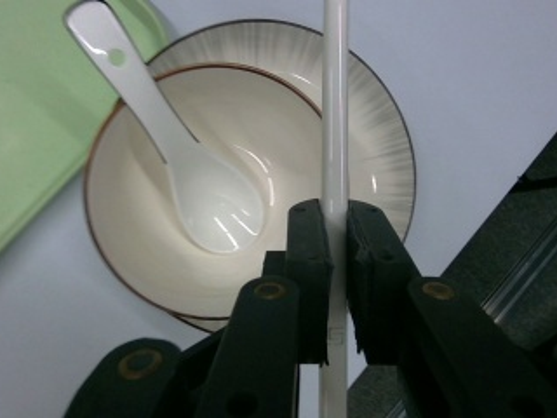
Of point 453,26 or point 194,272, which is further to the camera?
point 453,26

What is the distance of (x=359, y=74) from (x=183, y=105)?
4.19 inches

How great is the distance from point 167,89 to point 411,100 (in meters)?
0.170

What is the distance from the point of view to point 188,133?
0.584 ft

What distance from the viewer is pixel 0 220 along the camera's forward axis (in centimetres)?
21.9

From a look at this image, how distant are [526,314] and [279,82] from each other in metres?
1.257

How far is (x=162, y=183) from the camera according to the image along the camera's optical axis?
0.684 feet

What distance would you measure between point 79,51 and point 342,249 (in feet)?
0.672

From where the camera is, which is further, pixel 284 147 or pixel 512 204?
pixel 512 204

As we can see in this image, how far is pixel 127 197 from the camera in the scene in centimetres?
19.0

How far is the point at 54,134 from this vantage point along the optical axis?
22.1 centimetres

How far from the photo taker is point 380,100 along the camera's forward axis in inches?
8.96

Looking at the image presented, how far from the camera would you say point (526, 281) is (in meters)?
1.096

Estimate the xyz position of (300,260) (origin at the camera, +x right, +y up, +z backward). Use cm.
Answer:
(0.5, -1.0, -7.7)

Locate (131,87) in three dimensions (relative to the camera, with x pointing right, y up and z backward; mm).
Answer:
(-59, 49, -155)

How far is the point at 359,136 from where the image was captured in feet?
0.789

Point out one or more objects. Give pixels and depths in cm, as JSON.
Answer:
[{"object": "bowl", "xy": [281, 157], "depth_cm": 21.7}]
